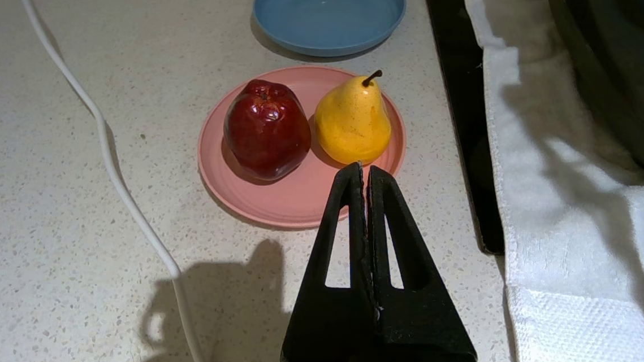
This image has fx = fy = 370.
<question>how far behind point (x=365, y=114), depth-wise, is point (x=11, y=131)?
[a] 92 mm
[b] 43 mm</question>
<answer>a</answer>
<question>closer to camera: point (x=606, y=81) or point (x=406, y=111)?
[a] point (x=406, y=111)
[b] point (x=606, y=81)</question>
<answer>b</answer>
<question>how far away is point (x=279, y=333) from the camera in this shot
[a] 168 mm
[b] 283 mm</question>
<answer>b</answer>
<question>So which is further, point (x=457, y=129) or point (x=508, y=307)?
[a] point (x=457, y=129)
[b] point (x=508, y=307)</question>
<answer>a</answer>
